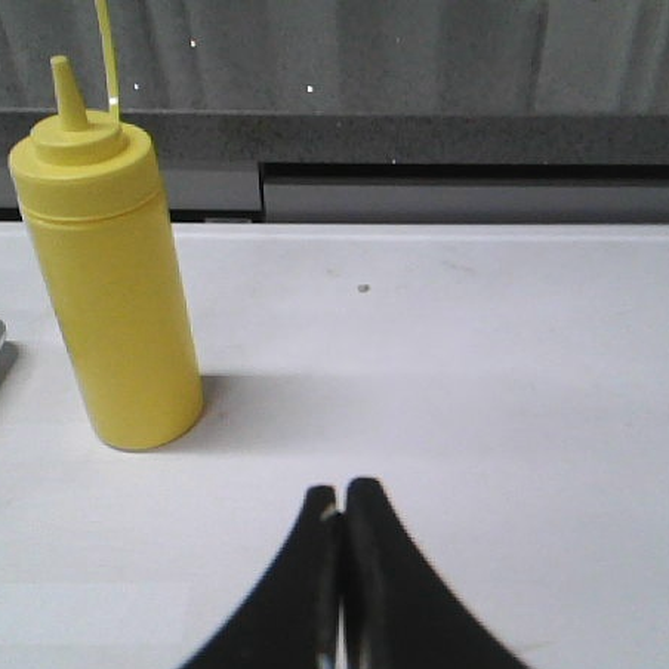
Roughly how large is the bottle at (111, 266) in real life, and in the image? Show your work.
Actual size ≈ 19.6 cm
Endpoints: (54, 58), (160, 444)
Size in the image = √((160 - 54)² + (444 - 58)²) = 400 px
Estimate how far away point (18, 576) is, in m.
0.338
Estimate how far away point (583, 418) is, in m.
0.413
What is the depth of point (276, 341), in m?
0.472
